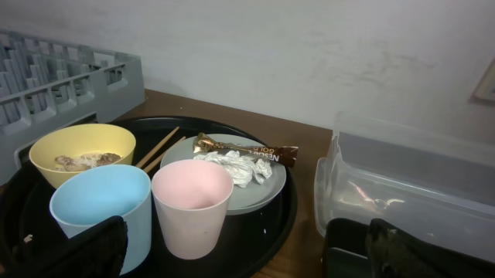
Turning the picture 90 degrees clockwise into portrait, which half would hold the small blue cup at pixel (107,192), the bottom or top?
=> Top.
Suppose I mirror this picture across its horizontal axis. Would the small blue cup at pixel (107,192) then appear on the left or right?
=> Left.
